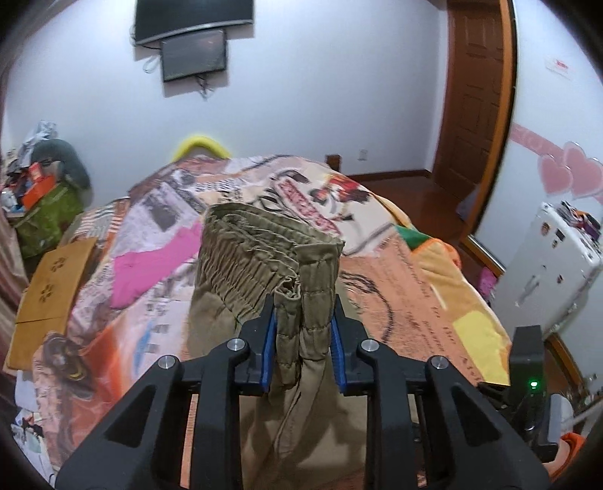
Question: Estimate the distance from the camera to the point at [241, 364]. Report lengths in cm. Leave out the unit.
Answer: 7.0

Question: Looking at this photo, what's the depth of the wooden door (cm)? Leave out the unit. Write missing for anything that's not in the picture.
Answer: 123.1

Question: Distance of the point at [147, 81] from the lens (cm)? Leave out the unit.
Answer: 89.7

